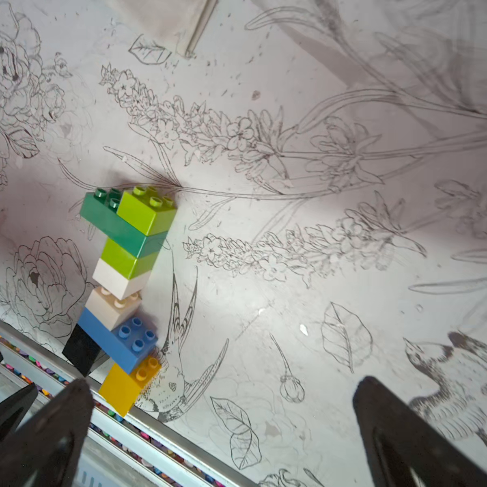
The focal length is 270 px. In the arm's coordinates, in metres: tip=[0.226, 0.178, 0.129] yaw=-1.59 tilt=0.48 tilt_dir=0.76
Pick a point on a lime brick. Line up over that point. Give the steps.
Lime brick: pixel (130, 266)
Spot straight below the gripper: (278, 288)
Gap right in the image ≈ -0.111 m
Gap up in the image ≈ 0.014 m
Image right, in the arm's axes = (cos(yaw), sin(yaw)) = (cos(-1.59), sin(-1.59)) = (-0.019, -1.000)
Image up, in the arm's axes = (-sin(yaw), cos(yaw)) = (1.000, -0.019)
Move = gap right · image right + gap up · image up = -0.111 · (-0.019, -1.000) + 0.014 · (1.000, -0.019) = (0.016, 0.111) m
New position = tip + move = (0.226, 0.178) + (0.016, 0.111) = (0.242, 0.289) m
Distance to move = √(0.016² + 0.111²) = 0.112 m
Lined up before moving (within 0.02 m)? 0.112 ≥ 0.02, so no
